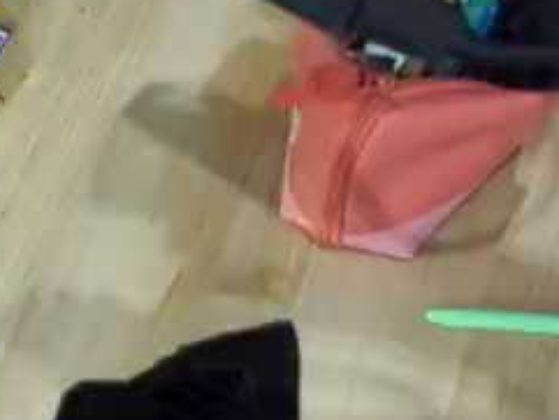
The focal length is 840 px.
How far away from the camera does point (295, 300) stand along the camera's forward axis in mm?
441

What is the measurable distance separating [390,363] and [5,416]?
0.199 meters

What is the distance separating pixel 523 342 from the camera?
1.390 feet

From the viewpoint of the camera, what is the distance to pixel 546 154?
1.520 feet

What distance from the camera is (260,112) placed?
485 mm

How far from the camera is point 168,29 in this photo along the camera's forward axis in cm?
51.0

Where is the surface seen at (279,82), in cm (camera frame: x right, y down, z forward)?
(0.0, -7.2, 49.1)

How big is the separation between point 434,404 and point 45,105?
0.276 meters

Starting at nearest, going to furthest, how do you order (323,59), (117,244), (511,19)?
(511,19) < (323,59) < (117,244)

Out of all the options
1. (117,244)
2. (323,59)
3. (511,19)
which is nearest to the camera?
(511,19)

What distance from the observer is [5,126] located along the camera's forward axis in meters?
0.493

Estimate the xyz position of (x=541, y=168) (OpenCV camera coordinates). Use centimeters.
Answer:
(14.3, -2.2, 46.0)

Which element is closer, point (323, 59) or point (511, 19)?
point (511, 19)

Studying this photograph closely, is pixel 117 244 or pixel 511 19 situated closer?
pixel 511 19

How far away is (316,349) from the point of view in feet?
1.408

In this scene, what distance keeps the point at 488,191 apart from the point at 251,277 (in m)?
0.136

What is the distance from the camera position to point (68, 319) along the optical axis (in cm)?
44.5

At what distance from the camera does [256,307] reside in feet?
1.446

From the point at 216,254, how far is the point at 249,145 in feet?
0.218

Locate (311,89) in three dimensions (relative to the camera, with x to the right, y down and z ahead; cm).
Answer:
(1.5, -5.4, 39.0)

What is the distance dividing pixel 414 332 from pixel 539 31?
0.576 feet

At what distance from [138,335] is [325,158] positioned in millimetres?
143
